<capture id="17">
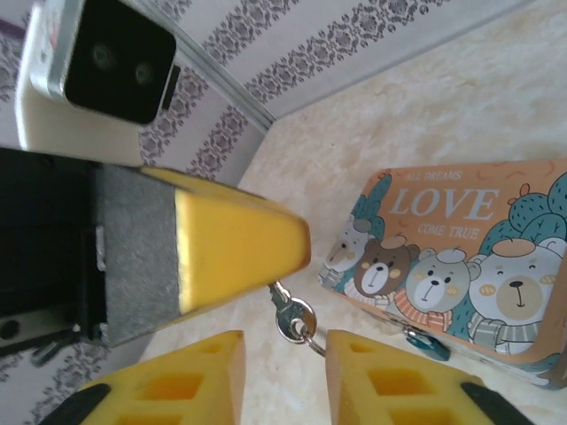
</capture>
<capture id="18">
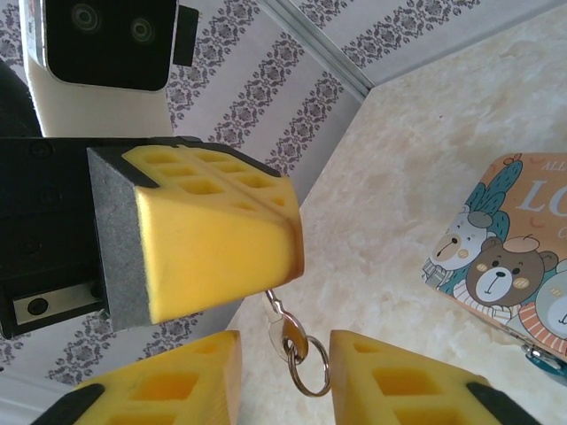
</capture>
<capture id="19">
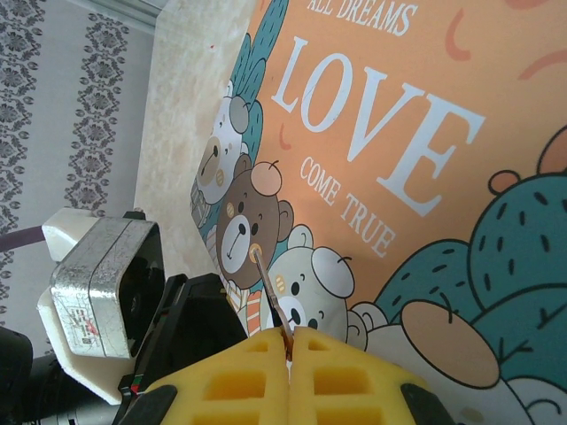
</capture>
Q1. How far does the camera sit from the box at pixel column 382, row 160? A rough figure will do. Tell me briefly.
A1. That's 4 inches.

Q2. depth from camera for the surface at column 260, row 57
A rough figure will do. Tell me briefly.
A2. 6 inches.

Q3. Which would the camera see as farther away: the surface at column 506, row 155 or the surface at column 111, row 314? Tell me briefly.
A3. The surface at column 111, row 314, it's more distant.

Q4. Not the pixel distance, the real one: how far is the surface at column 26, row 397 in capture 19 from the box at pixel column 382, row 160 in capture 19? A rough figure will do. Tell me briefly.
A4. The distance is about 8 inches.

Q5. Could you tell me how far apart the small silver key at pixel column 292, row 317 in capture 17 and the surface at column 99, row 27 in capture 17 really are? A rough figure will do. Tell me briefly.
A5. I'd say 5 inches.

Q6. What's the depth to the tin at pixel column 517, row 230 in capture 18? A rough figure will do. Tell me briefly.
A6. It's about 9 inches away.

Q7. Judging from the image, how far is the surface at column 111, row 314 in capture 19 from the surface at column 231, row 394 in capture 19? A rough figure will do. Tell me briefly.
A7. The distance is about 3 inches.

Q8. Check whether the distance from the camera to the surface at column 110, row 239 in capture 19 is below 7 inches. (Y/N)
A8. Y

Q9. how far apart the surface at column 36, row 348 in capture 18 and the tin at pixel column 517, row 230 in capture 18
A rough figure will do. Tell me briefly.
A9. That's roughly 31 inches.

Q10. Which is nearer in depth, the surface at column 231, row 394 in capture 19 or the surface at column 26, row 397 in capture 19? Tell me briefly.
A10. The surface at column 231, row 394 in capture 19 sits closer.

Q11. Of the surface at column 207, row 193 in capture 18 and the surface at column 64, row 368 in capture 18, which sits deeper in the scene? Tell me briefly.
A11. The surface at column 64, row 368 in capture 18 is deeper.

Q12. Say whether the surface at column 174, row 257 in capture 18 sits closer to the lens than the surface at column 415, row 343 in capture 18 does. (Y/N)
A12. Y

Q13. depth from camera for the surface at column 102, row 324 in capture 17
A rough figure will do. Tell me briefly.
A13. It's about 5 inches away.

